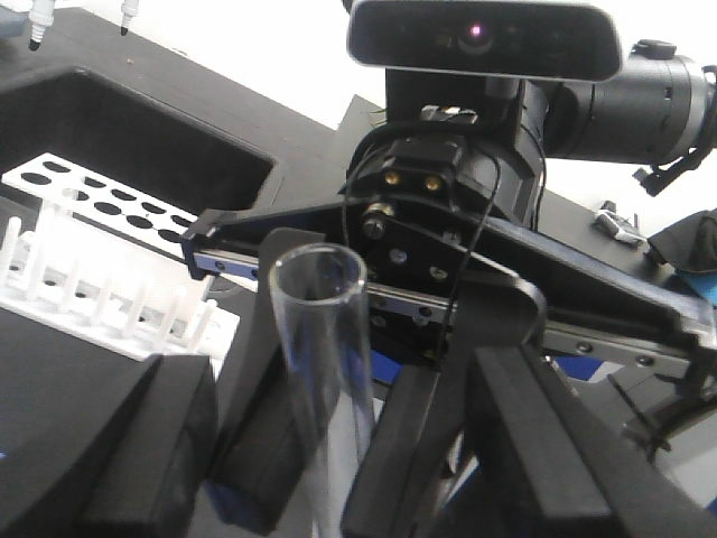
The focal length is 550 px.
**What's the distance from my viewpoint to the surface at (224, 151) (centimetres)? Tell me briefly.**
Looking through the camera, the surface at (224, 151) is about 103 cm away.

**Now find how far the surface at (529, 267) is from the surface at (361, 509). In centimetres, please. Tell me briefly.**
distance from the surface at (361, 509) to the surface at (529, 267) is roughly 8 cm

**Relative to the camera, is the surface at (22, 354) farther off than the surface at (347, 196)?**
Yes

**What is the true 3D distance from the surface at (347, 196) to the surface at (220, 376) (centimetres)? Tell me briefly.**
Measured in 3D, the distance from the surface at (347, 196) to the surface at (220, 376) is 36 cm.

